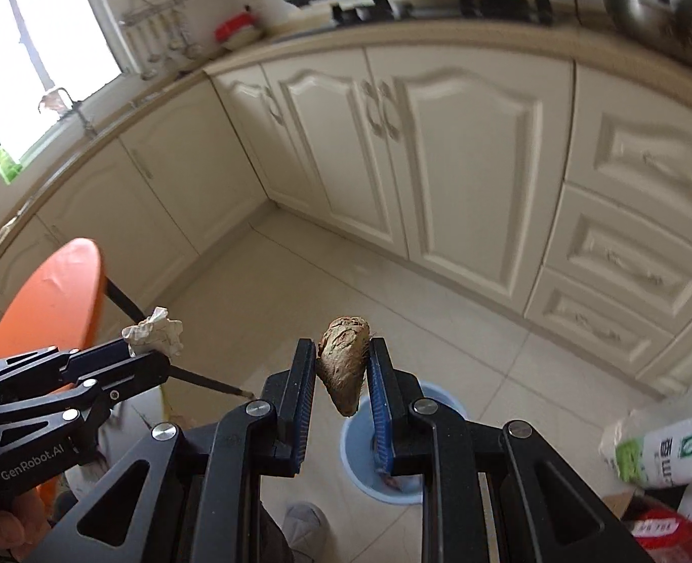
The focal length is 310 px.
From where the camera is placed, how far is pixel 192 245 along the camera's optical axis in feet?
4.15

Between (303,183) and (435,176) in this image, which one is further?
(303,183)

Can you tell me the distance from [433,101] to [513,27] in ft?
0.76

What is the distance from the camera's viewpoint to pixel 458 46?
381 millimetres

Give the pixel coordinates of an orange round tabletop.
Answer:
(48, 299)

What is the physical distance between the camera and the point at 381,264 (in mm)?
1139

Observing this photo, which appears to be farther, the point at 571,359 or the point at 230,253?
the point at 230,253

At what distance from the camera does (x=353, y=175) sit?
0.88m

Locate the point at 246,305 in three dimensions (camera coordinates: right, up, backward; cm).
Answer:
(-39.0, -9.8, -118.6)

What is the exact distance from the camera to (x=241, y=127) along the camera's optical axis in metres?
1.12

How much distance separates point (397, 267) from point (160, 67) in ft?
5.21

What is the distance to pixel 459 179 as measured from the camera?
24.51 inches

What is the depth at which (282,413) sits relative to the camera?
3.17 inches

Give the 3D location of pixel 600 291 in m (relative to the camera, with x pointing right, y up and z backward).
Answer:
(0.561, -0.030, -0.520)

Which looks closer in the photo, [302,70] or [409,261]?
[302,70]

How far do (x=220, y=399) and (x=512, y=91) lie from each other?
3.748 feet

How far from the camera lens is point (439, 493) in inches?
2.03

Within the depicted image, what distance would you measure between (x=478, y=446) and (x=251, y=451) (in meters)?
0.06
